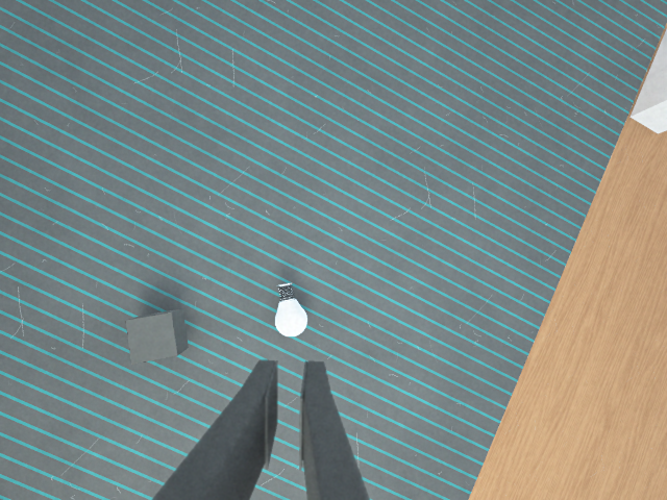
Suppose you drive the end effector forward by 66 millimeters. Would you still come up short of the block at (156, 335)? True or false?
True

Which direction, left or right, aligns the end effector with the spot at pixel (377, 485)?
Right

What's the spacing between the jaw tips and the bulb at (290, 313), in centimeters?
Roughly 18.5 centimeters

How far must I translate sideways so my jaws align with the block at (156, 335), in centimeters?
11.6 centimeters to the left

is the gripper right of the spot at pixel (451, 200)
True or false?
False

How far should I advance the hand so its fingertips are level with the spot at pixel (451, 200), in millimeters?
Roughly 247 millimeters

